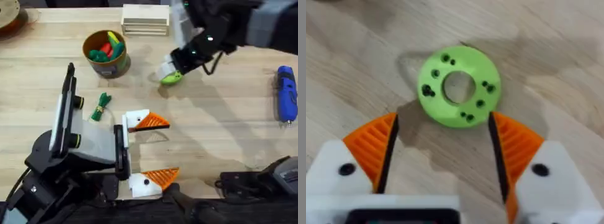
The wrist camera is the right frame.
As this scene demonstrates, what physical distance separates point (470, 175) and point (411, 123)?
0.096 meters

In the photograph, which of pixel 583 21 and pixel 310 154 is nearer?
pixel 583 21

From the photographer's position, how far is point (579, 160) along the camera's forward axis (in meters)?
0.276

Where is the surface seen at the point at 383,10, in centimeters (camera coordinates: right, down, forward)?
(-8.1, -11.5, 25.0)

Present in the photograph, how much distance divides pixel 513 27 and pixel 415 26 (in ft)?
0.354

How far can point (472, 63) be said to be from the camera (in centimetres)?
23.9

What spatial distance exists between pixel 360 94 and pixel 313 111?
0.223 feet

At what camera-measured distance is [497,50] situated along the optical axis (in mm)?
255

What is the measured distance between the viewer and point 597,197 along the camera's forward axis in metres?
0.284

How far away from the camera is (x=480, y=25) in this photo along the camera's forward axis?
0.251 m

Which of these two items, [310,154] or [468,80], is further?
[310,154]

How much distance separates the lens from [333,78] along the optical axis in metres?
0.266

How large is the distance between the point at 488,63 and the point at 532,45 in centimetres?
5.6

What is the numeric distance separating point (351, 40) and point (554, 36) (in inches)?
8.98

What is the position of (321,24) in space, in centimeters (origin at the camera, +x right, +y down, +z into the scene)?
(-15.7, -10.3, 25.5)

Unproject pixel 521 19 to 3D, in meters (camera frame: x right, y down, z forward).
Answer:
(0.071, -0.100, 0.249)

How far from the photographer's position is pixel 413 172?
0.286m

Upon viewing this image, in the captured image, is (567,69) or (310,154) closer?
(567,69)

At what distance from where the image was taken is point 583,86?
0.853 ft

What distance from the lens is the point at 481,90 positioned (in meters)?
0.243

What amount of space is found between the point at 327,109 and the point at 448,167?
0.168m
